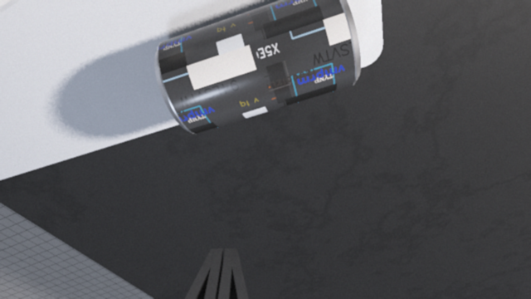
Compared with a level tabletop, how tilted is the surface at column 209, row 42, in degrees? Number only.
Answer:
63
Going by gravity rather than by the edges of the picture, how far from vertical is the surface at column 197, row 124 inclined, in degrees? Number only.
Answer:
66
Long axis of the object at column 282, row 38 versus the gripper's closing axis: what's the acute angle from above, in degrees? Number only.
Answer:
19
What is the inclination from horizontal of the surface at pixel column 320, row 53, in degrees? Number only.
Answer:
15
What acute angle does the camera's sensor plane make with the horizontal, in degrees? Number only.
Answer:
40
